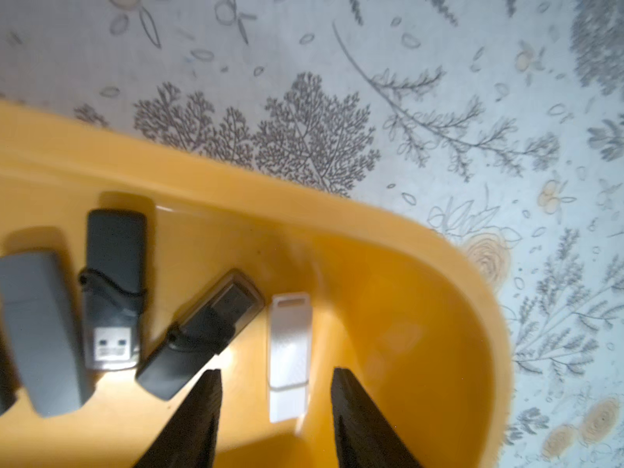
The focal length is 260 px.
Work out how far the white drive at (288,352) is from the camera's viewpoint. Somewhere near 11.0 centimeters.
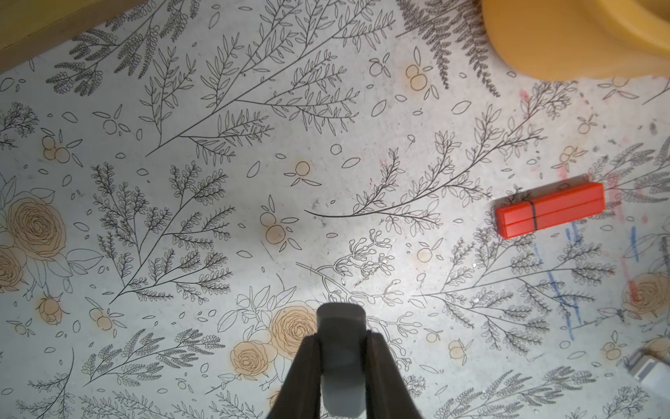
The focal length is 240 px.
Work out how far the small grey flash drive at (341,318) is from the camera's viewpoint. Somewhere near 8.5 centimeters.
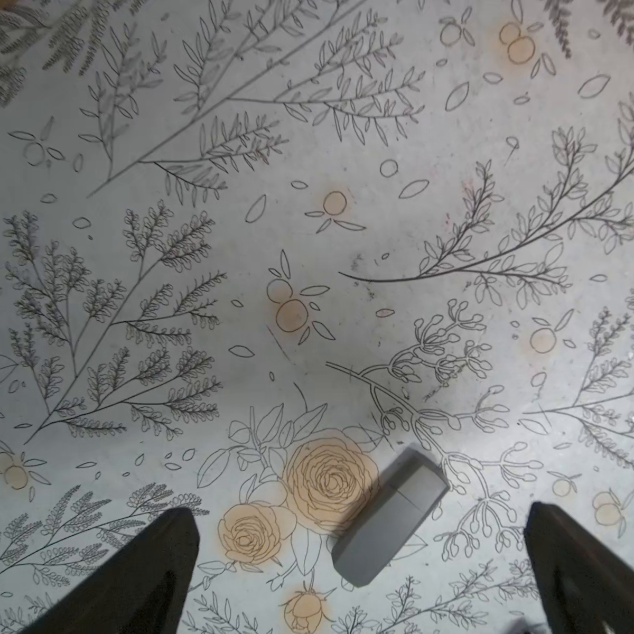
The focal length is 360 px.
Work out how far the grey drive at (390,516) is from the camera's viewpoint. Somewhere near 13.5 centimeters.
